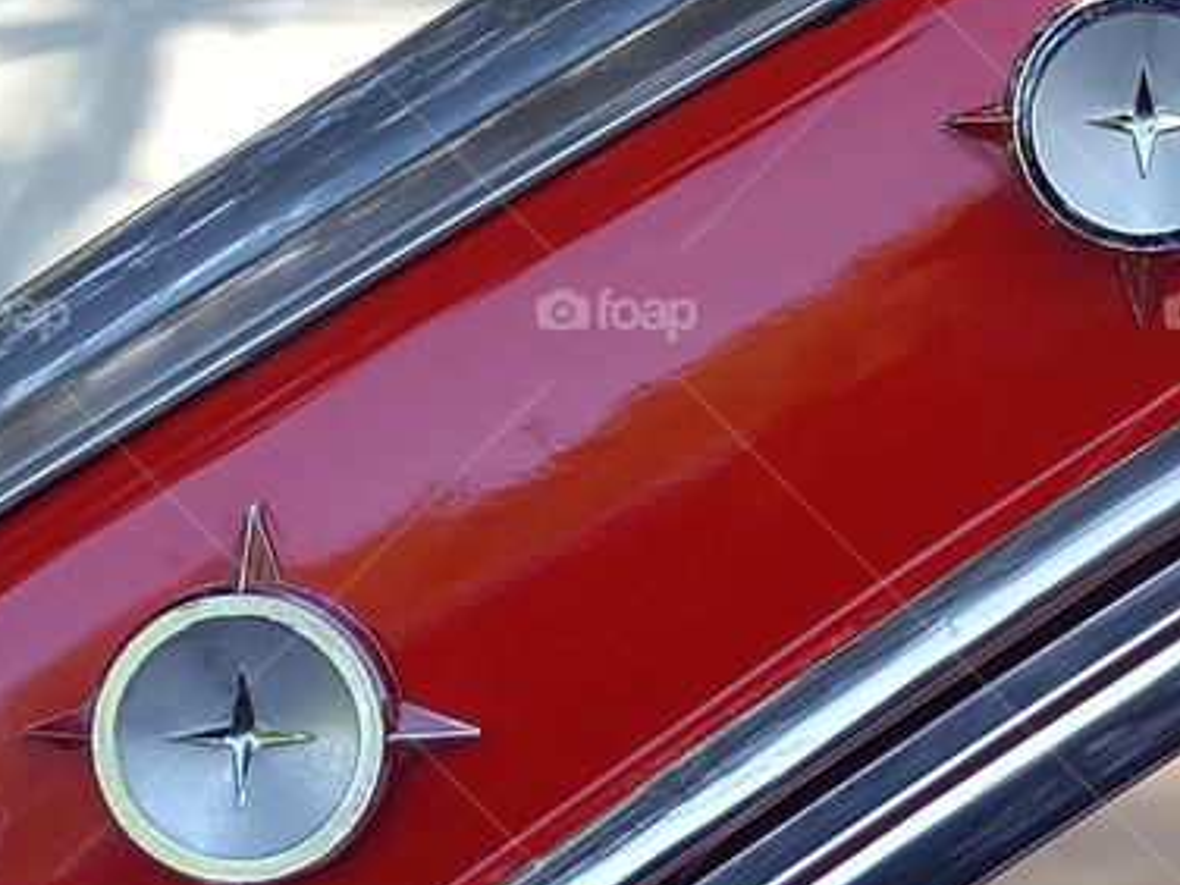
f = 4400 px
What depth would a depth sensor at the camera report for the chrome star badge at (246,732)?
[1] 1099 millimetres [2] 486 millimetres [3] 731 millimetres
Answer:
[3]
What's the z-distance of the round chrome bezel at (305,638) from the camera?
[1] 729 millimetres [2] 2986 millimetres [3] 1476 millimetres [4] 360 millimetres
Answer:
[1]
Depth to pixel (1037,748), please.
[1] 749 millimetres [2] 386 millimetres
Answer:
[1]
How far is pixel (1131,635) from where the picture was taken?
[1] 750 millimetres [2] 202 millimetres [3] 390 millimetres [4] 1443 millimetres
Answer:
[1]
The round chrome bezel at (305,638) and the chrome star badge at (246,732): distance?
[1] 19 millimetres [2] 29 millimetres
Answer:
[1]
